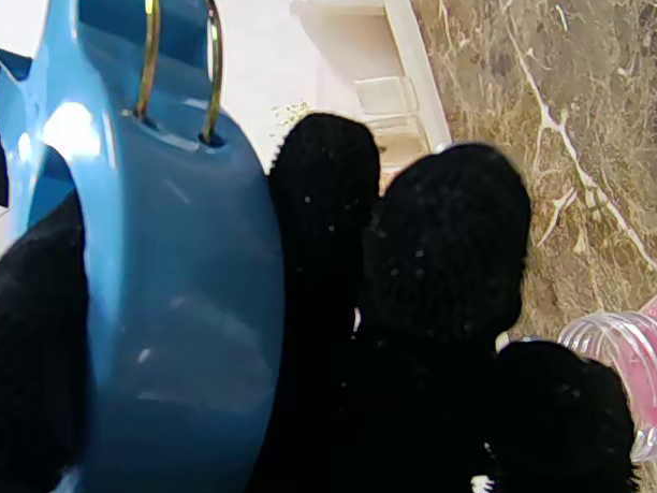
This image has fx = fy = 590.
Tell me if pixel (625, 162) is beyond 17 centimetres from the camera.
(A) Yes
(B) No
A
Tell me if pixel (163, 330) is beyond 10 centimetres from the camera.
(A) Yes
(B) No
B
Tell me if pixel (215, 259) is beyond 6.5 centimetres from the camera.
(A) Yes
(B) No
A
Tell me if pixel (655, 198) is beyond 80 centimetres from the camera.
(A) Yes
(B) No
B
Tell me if pixel (201, 370) is beyond 4 centimetres from the camera.
(A) Yes
(B) No
A
